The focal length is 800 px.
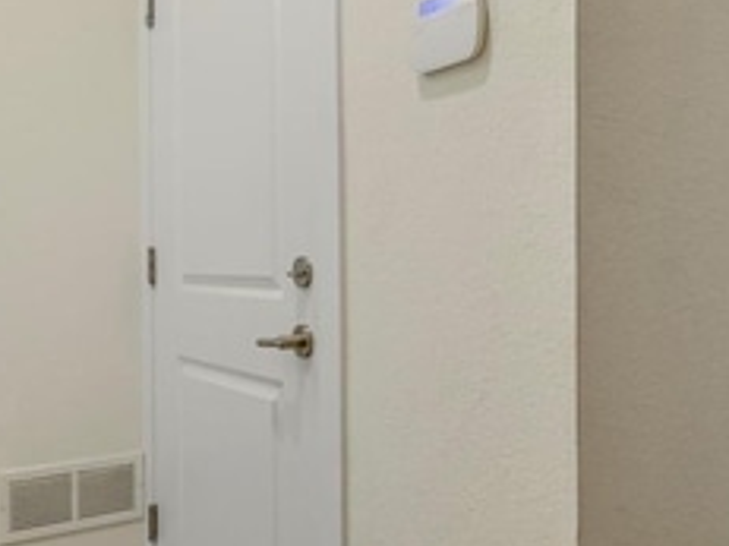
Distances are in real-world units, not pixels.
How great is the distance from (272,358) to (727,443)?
88 cm

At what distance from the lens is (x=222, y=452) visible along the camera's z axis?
75.1 inches

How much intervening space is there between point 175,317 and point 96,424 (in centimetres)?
41

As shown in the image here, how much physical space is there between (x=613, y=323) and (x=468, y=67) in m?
0.42

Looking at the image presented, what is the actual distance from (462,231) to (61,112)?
1.46 m

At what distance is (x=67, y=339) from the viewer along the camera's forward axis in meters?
2.21

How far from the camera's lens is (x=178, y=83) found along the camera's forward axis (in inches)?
82.2

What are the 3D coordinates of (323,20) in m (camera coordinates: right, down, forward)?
(-0.08, -0.47, 1.48)

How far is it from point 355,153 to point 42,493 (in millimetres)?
1390

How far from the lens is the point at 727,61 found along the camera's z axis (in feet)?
3.77

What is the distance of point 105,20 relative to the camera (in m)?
2.24

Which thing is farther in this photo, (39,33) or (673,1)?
(39,33)

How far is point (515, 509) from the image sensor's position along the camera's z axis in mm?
1099

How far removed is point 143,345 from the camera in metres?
2.30

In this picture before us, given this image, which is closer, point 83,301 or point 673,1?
point 673,1

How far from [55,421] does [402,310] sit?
51.4 inches

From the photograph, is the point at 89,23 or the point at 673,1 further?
the point at 89,23

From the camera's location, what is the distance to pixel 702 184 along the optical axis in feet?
3.67

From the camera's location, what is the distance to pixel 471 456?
3.85 ft

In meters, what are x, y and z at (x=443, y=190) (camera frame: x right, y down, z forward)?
(0.12, -0.13, 1.21)

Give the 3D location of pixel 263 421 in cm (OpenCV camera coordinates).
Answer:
(-22, 32, 174)
